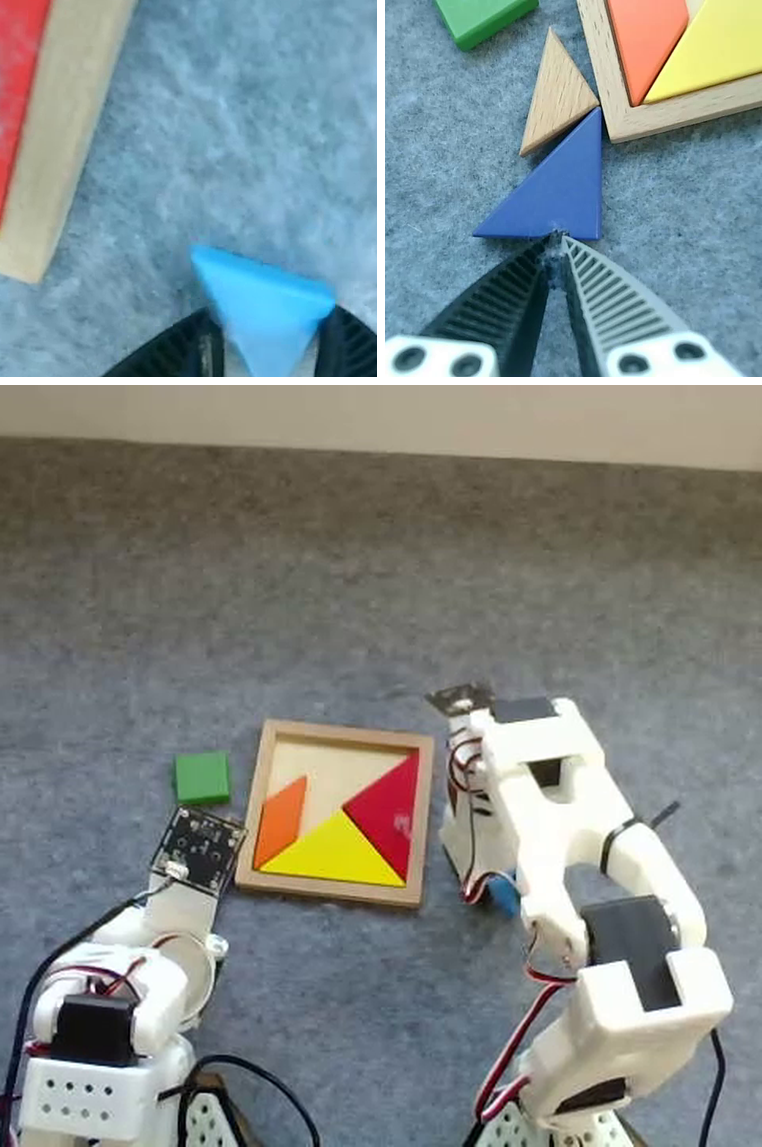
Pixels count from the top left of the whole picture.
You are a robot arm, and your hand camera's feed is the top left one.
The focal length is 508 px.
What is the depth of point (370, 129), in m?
0.09
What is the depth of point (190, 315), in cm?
11.4
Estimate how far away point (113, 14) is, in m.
0.07
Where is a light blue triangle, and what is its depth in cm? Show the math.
Pixel: (262, 296)
Edges: (223, 331), (314, 280)
Size in the image = √((314 − 223)² + (331 − 280)²) = 104 px
Real size ≈ 2.3 cm
Distance = focal length × real size / size in the image = 508 × 2.3 / 104 = 11.2 cm
